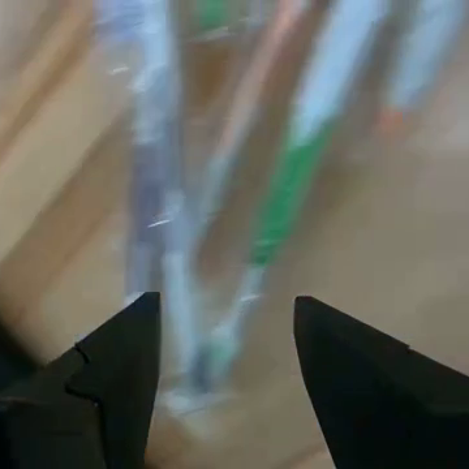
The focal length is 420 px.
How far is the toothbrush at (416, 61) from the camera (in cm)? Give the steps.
Physical size ~ 1.4 cm
Edge pixels: (397, 53), (438, 72)
Size in pixels = sqrt((438 - 397)**2 + (72 - 53)**2) = 45 px
Depth = focal length * physical size / size in pixels = 420 * 1.4 / 45 = 13.1 cm
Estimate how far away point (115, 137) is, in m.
0.17
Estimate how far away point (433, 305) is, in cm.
15.3
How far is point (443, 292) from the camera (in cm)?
15.1
